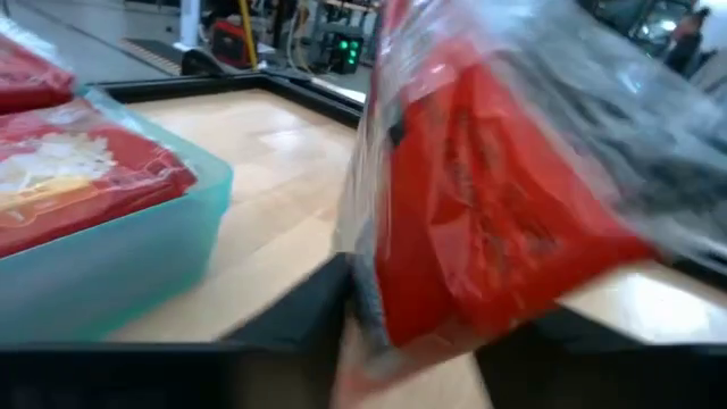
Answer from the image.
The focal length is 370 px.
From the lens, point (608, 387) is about 45 mm away.
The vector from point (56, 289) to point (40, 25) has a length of 4446 mm.
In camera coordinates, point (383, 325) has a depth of 80 mm.
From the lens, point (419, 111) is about 73 mm away.
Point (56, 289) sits 135 mm from the camera.
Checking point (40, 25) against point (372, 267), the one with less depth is point (372, 267).
